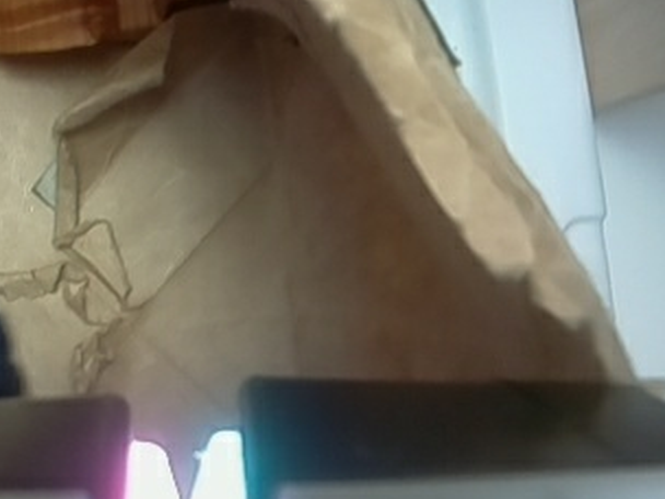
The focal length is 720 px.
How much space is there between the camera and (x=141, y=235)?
0.539 ft

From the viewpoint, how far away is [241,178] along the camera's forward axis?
170mm

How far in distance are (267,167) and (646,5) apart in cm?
9.5

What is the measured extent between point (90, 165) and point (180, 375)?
2.08 inches

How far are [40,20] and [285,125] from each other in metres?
0.062

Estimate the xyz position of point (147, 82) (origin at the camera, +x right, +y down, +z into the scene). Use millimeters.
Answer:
(-37, -34, 143)

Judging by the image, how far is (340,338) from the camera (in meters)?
0.174

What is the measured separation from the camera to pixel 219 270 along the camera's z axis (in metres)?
0.169

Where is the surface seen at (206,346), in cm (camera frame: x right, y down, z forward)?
(-2.8, 2.3, 16.8)

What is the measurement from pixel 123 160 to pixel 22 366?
53mm

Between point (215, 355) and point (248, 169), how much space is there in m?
0.044

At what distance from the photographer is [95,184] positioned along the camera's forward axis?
0.528 feet

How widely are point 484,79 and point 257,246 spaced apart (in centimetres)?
7.3

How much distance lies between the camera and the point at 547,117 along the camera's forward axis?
19.9 cm

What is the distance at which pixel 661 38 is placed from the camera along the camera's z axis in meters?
0.176

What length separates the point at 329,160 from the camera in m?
0.170

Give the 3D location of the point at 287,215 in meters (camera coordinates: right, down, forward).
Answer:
(-0.010, -0.008, 0.172)

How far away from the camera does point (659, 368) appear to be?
0.217m
